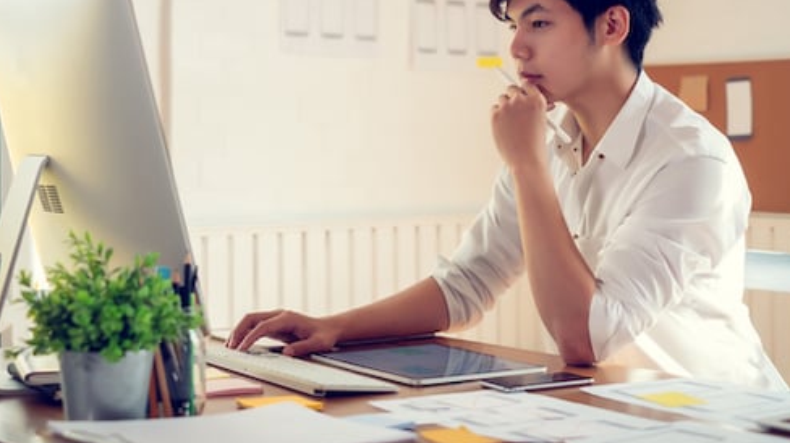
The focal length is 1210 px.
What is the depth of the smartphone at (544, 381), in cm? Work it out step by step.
Edge pixels: (483, 387), (592, 377)
True size across the line of sight ≈ 12.6 cm
Size in pixels = √((592 - 483)² + (387 - 377)²) = 109 px
Depth = focal length · true size / size in pixels = 1210 · 12.6 / 109 = 139.9 cm
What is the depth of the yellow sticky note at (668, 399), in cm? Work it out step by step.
Edge pixels: (642, 399), (701, 399)
True size across the line of sight ≈ 6.4 cm
Size in pixels = 701 - 642 = 59 px
Depth = focal length · true size / size in pixels = 1210 · 6.4 / 59 = 131.3 cm
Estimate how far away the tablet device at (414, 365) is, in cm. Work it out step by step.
Edge pixels: (322, 363), (536, 365)
True size across the line of sight ≈ 27.0 cm
Size in pixels = √((536 - 322)² + (365 - 363)²) = 214 px
Depth = focal length · true size / size in pixels = 1210 · 27.0 / 214 = 152.7 cm
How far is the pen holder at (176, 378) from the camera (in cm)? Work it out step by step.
Edge pixels: (190, 329), (190, 416)
True size across the line of sight ≈ 8.4 cm
Size in pixels = 416 - 329 = 87 px
Depth = focal length · true size / size in pixels = 1210 · 8.4 / 87 = 116.8 cm
